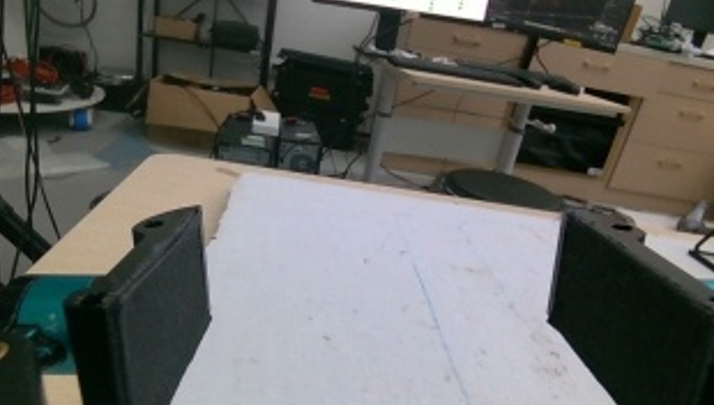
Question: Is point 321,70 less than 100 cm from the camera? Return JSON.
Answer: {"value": false}

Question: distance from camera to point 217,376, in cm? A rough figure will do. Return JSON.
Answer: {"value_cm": 21}

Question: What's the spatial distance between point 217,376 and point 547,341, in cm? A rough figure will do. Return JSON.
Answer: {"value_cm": 18}

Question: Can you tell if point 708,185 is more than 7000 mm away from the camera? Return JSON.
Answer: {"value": false}

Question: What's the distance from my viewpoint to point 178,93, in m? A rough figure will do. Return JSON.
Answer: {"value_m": 2.38}

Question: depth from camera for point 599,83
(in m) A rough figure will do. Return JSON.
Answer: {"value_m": 2.66}

